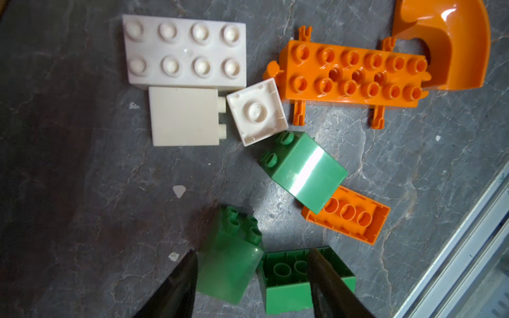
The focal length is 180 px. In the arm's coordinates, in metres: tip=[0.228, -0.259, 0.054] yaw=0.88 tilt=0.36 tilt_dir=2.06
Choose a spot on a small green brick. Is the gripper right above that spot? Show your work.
Small green brick: at (228, 264)
Spot straight below the gripper: (249, 244)
Gap right in the image ≈ -0.012 m
Gap up in the image ≈ -0.010 m
Image right, in the arm's axes = (cos(yaw), sin(yaw)) = (cos(0.88), sin(0.88)) = (0.637, 0.771)
Image up, in the arm's axes = (-sin(yaw), cos(yaw)) = (-0.771, 0.637)
Move = gap right · image right + gap up · image up = -0.012 · (0.637, 0.771) + (-0.010) · (-0.771, 0.637) = (0.000, -0.016) m
Target = tip + move = (0.228, -0.259) + (0.000, -0.016) = (0.228, -0.275) m
Distance to move = √(0.000² + (-0.016)²) = 0.016 m
Lined up (within 0.02 m)? 0.016 < 0.02, so yes
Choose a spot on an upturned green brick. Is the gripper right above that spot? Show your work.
Upturned green brick: at (286, 286)
Spot straight below the gripper: (249, 244)
Gap right in the image ≈ 0.025 m
Gap up in the image ≈ -0.031 m
Image right, in the arm's axes = (cos(yaw), sin(yaw)) = (cos(0.88), sin(0.88)) = (0.637, 0.771)
Image up, in the arm's axes = (-sin(yaw), cos(yaw)) = (-0.771, 0.637)
Move = gap right · image right + gap up · image up = 0.025 · (0.637, 0.771) + (-0.031) · (-0.771, 0.637) = (0.040, 0.000) m
Target = tip + move = (0.228, -0.259) + (0.040, 0.000) = (0.268, -0.259) m
Distance to move = √(0.040² + 0.000²) = 0.040 m
Lined up (within 0.02 m)? 0.040 ≥ 0.02, so no
